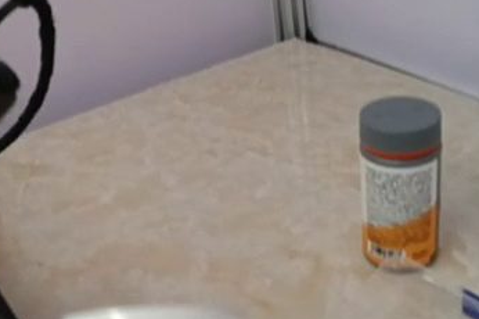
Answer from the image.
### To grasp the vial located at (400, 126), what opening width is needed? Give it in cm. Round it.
5 centimeters.

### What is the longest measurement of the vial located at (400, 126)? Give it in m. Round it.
0.11 meters.

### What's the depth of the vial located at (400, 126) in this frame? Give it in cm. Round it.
41 centimeters.

